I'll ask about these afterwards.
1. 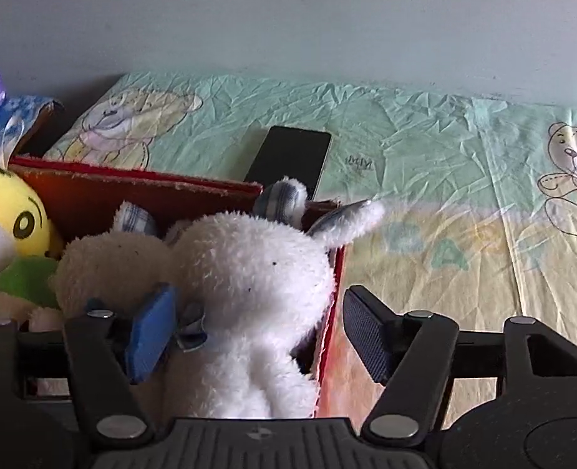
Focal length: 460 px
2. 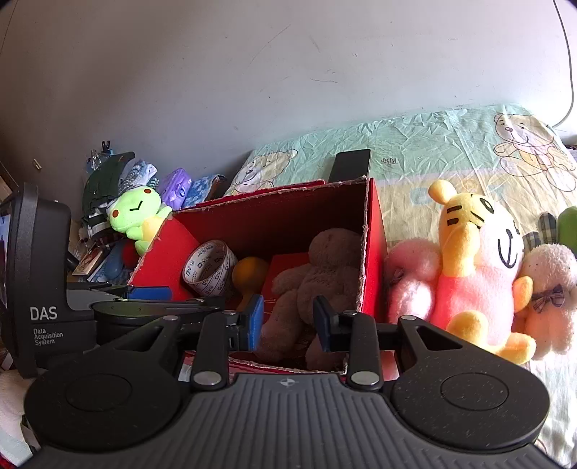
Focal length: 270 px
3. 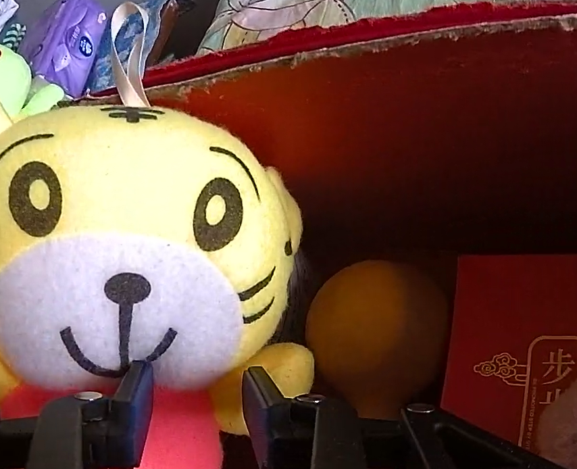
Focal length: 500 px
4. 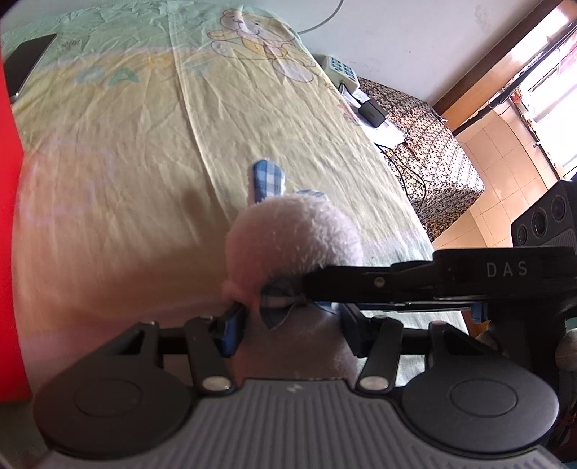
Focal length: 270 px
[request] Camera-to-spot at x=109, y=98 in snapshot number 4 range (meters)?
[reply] Roughly 0.184 m.
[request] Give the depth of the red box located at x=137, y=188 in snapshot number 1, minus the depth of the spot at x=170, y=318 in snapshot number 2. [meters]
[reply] 0.194 m.
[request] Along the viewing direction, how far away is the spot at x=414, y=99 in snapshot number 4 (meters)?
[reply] Roughly 0.917 m.
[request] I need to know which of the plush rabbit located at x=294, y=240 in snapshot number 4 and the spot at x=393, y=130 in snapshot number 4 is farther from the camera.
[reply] The spot at x=393, y=130 in snapshot number 4.
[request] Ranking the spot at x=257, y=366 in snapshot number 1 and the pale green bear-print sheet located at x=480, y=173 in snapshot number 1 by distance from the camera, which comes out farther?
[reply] The pale green bear-print sheet located at x=480, y=173 in snapshot number 1.
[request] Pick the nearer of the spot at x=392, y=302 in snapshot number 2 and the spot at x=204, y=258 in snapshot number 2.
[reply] The spot at x=392, y=302 in snapshot number 2.
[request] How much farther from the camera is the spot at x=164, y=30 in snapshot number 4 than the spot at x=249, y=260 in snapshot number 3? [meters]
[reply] 0.120 m.
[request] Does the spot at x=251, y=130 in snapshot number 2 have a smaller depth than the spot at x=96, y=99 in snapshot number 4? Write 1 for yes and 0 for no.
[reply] 0
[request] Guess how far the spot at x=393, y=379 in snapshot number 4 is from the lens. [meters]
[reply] Roughly 0.060 m.
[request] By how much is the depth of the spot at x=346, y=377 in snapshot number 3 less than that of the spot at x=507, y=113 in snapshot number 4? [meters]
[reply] 1.215 m.
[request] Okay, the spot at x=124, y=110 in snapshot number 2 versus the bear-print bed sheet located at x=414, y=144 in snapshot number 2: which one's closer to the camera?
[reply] The bear-print bed sheet located at x=414, y=144 in snapshot number 2.
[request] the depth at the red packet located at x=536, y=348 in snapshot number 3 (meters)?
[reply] Roughly 0.150 m.
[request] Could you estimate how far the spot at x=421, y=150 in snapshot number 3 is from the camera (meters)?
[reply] Roughly 0.158 m.
